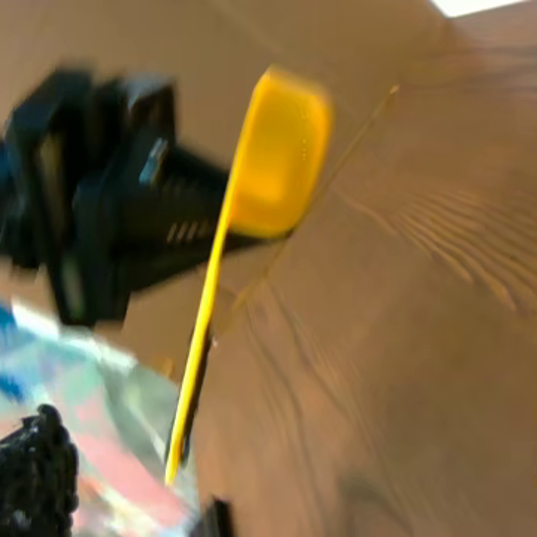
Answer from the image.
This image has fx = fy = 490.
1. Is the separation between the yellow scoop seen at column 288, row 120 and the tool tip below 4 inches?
no
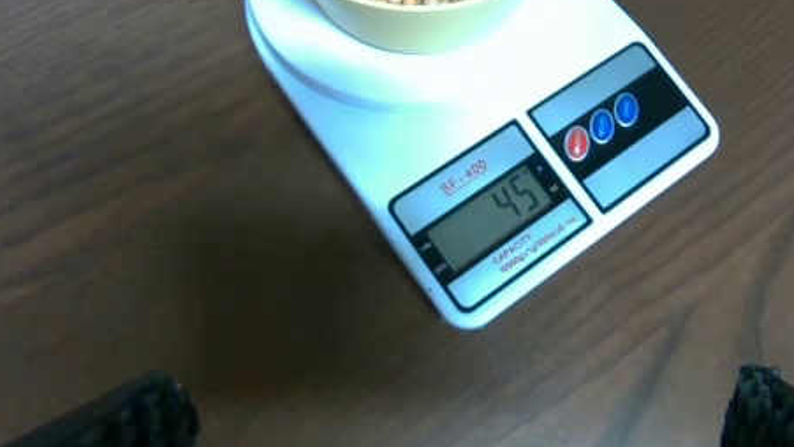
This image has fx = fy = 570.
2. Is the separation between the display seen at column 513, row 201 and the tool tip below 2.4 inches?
no
